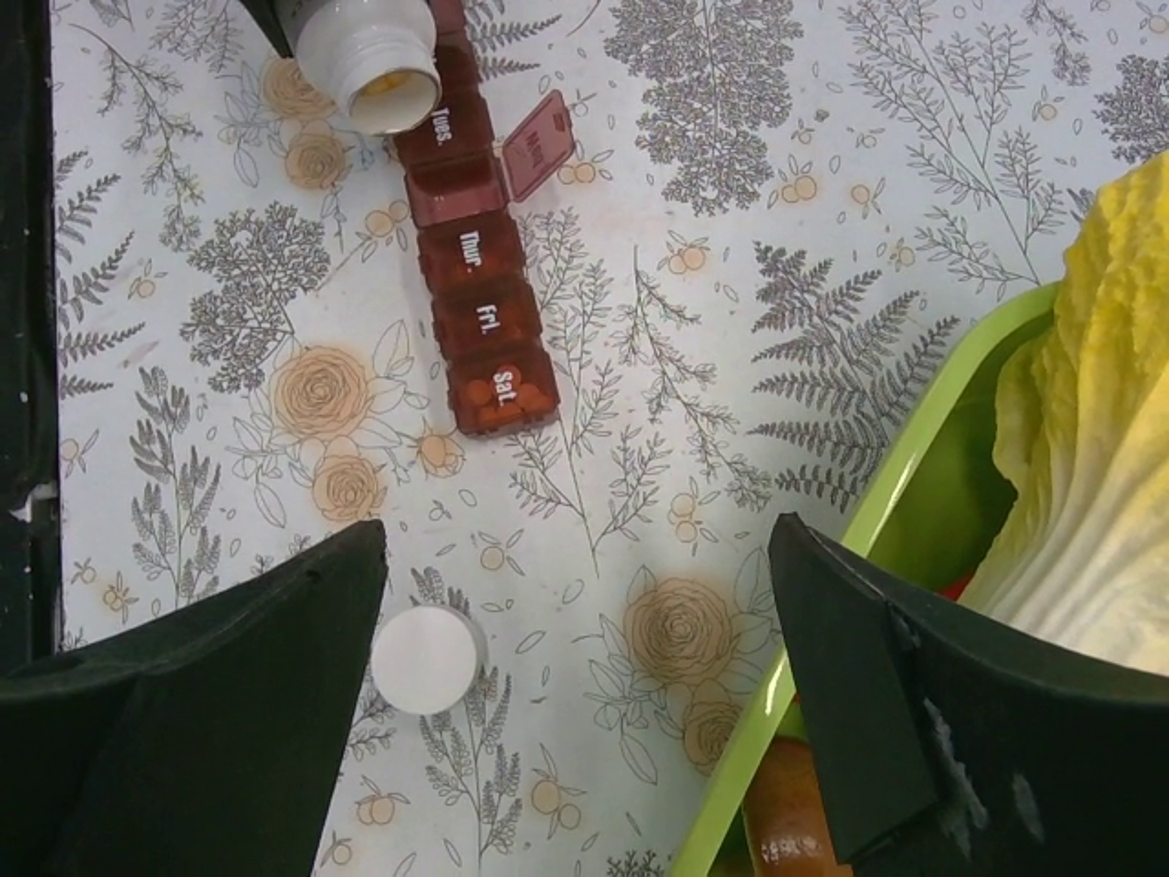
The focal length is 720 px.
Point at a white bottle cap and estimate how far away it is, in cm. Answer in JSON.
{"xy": [428, 656], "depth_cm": 26.0}
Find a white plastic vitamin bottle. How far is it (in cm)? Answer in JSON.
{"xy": [362, 53], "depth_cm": 23.3}
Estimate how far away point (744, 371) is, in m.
0.29
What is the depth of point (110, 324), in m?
0.30
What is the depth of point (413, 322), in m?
0.30
